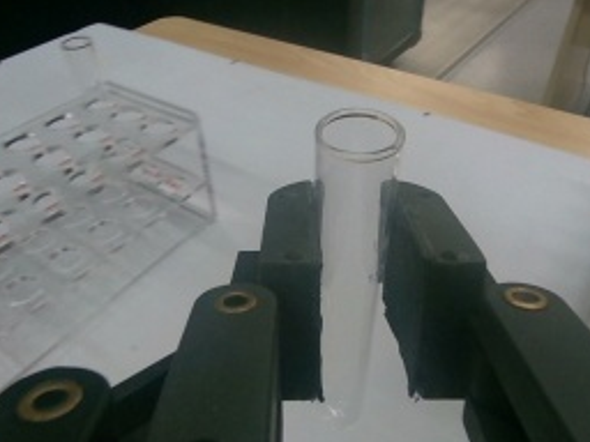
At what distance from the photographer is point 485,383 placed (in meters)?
0.076

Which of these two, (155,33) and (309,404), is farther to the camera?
(155,33)

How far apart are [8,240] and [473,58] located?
216.8 centimetres

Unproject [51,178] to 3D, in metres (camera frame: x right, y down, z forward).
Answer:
(-0.113, -0.020, 0.238)

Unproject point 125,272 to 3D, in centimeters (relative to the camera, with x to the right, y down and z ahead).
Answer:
(-9.4, 2.9, 28.0)

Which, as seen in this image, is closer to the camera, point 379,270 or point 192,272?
point 379,270

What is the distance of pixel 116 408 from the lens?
6.1 cm

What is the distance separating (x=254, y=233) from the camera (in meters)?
0.302

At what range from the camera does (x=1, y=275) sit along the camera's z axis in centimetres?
20.9

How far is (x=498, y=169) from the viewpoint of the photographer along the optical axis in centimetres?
34.2

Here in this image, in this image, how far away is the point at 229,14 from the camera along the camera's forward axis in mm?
1376

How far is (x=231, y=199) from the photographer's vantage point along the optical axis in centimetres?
32.9

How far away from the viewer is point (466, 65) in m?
2.023

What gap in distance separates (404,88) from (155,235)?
292 mm

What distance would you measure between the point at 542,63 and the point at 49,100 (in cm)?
209.2

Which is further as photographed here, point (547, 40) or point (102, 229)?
point (547, 40)

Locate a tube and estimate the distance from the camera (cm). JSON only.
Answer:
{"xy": [356, 240], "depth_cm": 8.7}

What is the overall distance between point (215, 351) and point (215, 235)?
9.56 inches
